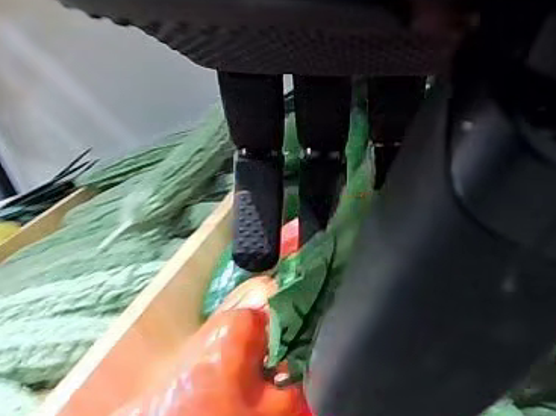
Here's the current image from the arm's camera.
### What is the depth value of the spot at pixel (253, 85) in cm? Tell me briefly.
Estimated at 14 centimeters.

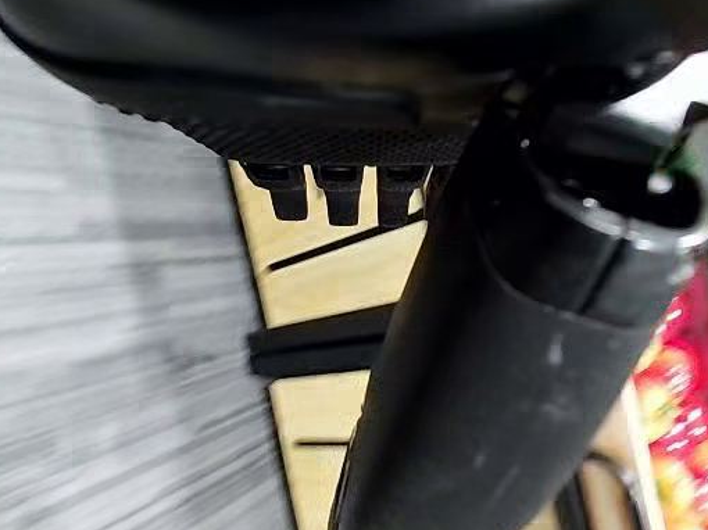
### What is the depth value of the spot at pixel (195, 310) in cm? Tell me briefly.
Estimated at 75 centimeters.

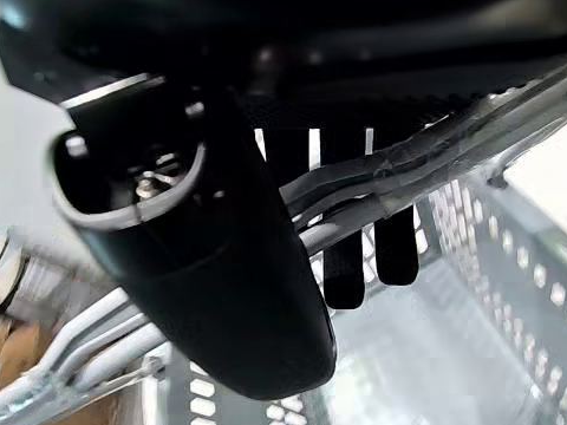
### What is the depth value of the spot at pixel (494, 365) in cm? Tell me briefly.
Estimated at 29 centimeters.

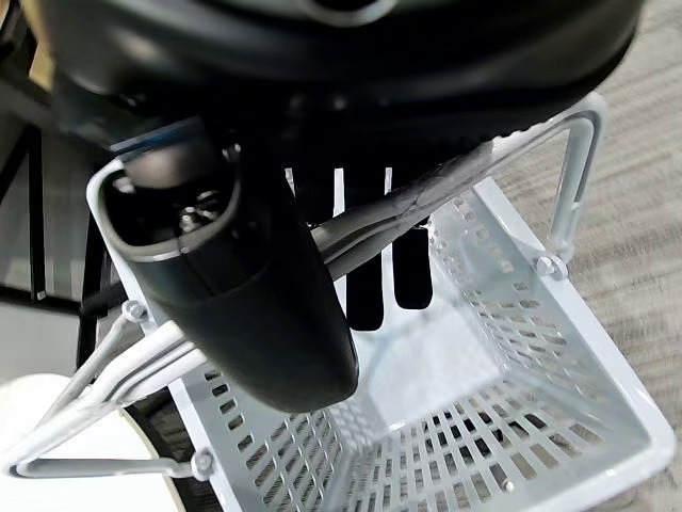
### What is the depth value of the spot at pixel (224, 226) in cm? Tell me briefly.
Estimated at 5 centimeters.

